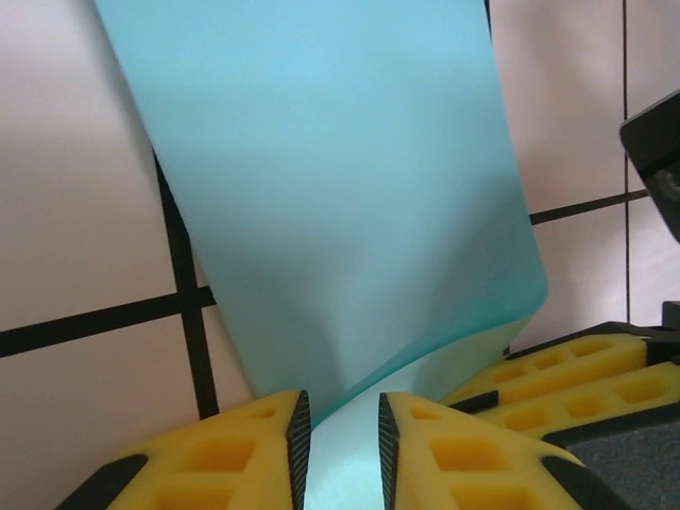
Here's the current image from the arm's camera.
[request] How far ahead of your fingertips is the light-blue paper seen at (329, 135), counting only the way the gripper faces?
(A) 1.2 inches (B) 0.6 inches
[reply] (A) 1.2 inches
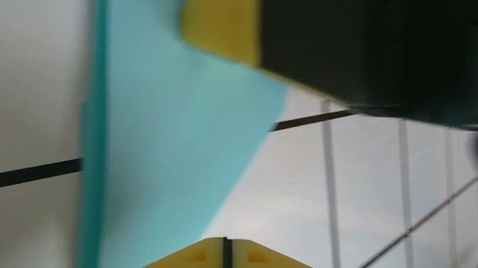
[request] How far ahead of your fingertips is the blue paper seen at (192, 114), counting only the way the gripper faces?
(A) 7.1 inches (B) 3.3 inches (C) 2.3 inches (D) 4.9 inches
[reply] (C) 2.3 inches
